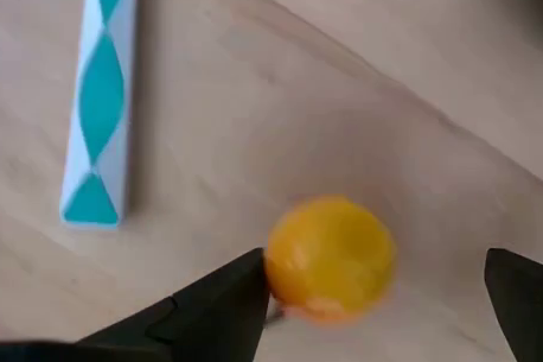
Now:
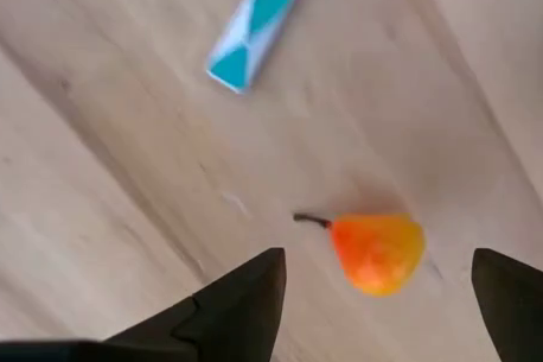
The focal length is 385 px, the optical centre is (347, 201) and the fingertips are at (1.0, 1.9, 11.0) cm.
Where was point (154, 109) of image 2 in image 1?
[40, 286]
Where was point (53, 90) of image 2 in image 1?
out of view
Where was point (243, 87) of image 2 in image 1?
[118, 220]
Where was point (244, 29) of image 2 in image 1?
[86, 153]
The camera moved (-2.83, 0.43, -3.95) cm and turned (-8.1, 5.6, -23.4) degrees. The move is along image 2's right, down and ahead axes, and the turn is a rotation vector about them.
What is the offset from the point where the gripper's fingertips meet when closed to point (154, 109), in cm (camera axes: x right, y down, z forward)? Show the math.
In image 1: (40, 286)
Lens distortion: small
Without the rotation = (40, 286) rotated by (8.1, -5.6, 23.4) degrees = (-25, 89)
Disparity in x = -25 - 154 = -179 px
Pixels from centre = -25 - 347 = -372 px
Depth = (focal length × move right - pixels from centre × move ahead) / disparity = (385 × (-2.83) - (-372) × (-3.95)) / (-179) = (-1089.55 - 1469.4) / (-179) = -2558.95 / (-179) = 14.3 cm
Right of the camera = (x - centre x) × depth / focal length = (154 - 347) × 14.3 / 385 = -7.2 cm
Down from the camera = (y - centre y) × depth / focal length = (109 - 201) × 14.3 / 385 = -3.4 cm
From the fingertips = (right, down, depth) - fingertips = (-7.2, -3.4, 14.3) - (1.0, 1.9, 11.0) = (-8.2, -5.3, 3.3) cm
Between the fingers? no
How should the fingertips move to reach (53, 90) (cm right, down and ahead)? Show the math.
In image 1: out of view, so can't triangulate
Depth ≈ 14.0 cm
Right of the camera = (x - centre x) × depth / focal length = (53 - 347) × 14.0 / 385 = -10.7 cm
Down from the camera = (y - centre y) × depth / focal length = (90 - 201) × 14.0 / 385 = -4.0 cm
From the fingertips = (right, down, depth) - fingertips = (-10.7, -4.0, 14.0) - (1.0, 1.9, 11.0) = (-11.7, -5.9, 3.0) cm
Between the fingers? no
